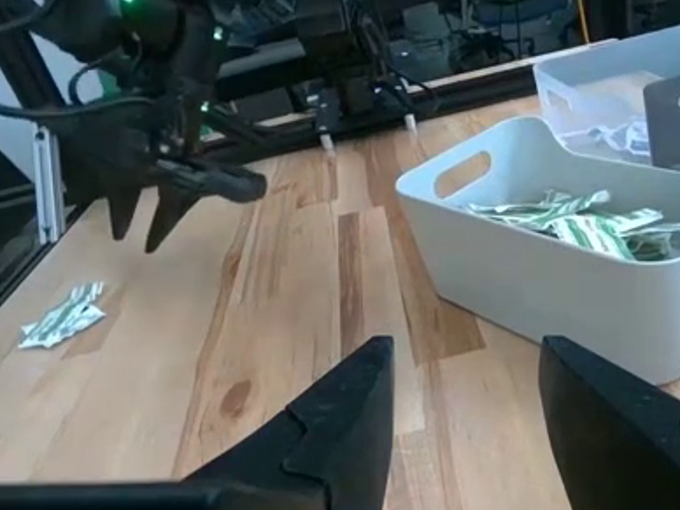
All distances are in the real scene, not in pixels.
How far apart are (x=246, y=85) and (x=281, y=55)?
86 millimetres

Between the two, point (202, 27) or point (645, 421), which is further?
point (202, 27)

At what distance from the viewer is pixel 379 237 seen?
492 mm

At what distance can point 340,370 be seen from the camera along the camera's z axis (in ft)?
0.292

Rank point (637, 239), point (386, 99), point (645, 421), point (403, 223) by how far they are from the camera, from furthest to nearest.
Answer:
point (386, 99) > point (403, 223) > point (637, 239) > point (645, 421)

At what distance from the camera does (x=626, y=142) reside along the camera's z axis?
0.500 metres

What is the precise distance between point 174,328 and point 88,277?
173 millimetres

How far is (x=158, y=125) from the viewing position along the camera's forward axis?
452mm

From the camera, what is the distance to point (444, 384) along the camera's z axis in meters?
0.316

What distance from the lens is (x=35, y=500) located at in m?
0.038

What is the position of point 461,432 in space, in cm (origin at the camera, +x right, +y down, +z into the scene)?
(6.2, 9.0, 28.3)

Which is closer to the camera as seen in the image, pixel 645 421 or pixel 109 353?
pixel 645 421

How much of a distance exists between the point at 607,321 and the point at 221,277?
334 millimetres

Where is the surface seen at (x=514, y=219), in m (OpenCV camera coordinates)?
(0.115, -0.023, 0.364)

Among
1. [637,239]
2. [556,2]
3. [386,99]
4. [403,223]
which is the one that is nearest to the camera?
[637,239]

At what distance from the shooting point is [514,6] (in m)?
3.153

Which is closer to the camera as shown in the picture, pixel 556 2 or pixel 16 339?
pixel 16 339

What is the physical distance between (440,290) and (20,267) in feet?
1.570

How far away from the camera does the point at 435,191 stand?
390mm

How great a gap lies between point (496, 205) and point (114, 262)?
15.21 inches

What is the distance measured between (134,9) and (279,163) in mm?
328

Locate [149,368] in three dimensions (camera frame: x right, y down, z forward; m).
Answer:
(-0.130, 0.079, 0.415)

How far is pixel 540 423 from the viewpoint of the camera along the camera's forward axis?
0.272 m
